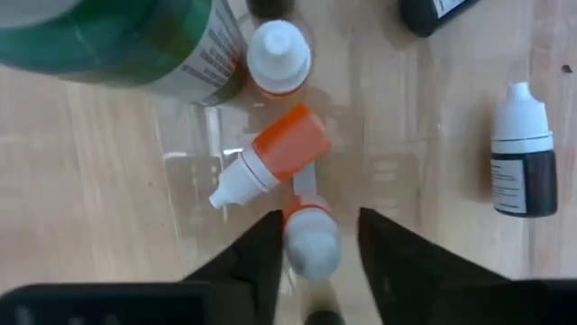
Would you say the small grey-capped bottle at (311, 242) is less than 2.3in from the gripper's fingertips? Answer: Yes
